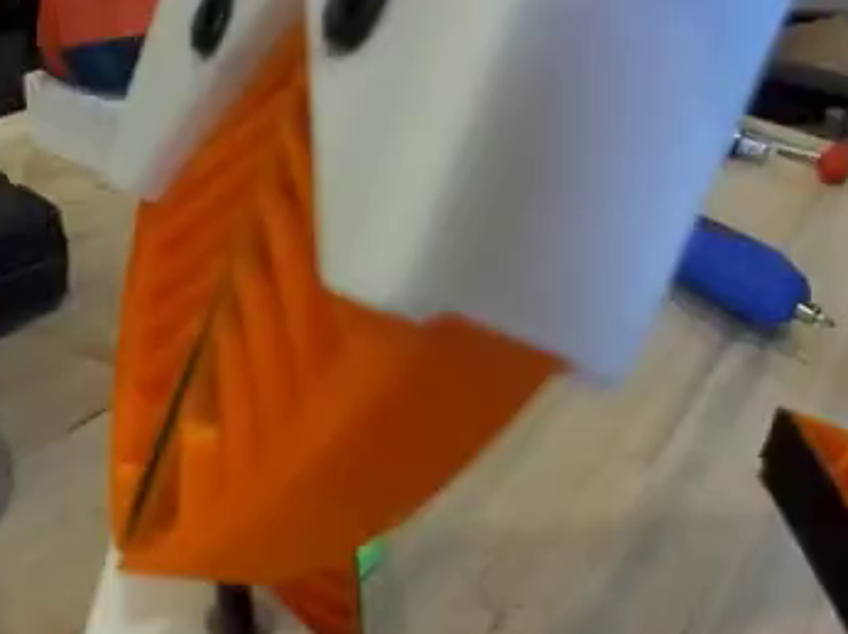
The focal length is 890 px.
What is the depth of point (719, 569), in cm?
39.0
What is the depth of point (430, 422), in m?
0.107
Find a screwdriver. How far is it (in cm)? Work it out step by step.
Pixel: (738, 275)
Endpoints: (742, 320), (777, 250)
Span in the image = sqrt((777 - 742)**2 + (320 - 250)**2) = 78 px
Real span ~ 4.6 cm
Distance = focal length * real span / span in the image = 890 * 4.6 / 78 = 52.5 cm
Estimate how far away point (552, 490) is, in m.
0.418
